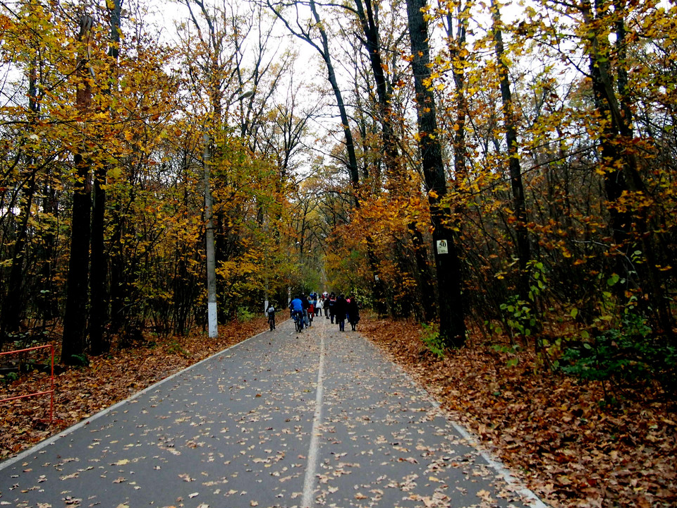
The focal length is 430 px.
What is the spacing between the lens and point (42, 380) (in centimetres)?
999

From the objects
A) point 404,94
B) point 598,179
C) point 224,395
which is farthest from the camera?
point 404,94

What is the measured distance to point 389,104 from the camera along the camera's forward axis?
1420cm

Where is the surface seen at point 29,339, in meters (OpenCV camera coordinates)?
(-9.48, 2.61, 12.83)

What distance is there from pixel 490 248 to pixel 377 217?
13.6 ft

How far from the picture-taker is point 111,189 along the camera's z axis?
548 inches

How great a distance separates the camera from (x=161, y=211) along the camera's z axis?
15.4 meters

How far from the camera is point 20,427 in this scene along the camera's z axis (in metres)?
6.90

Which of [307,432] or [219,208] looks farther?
[219,208]

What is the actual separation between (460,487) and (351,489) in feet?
3.67

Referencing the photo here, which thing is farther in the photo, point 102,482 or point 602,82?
point 602,82

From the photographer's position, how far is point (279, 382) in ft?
32.6

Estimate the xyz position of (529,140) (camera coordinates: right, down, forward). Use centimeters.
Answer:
(327, -194, 742)

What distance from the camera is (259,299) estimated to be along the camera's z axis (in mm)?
42108

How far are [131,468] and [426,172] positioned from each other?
9.89m

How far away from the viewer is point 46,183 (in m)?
13.1

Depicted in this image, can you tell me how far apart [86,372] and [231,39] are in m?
20.5

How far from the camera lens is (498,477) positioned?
460 cm

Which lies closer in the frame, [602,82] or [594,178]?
[602,82]

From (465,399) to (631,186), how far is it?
445cm

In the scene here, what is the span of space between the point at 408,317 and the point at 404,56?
676 inches

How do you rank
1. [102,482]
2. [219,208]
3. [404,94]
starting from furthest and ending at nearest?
1. [219,208]
2. [404,94]
3. [102,482]

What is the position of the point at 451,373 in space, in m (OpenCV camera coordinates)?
(2.64, 2.79, 9.92)
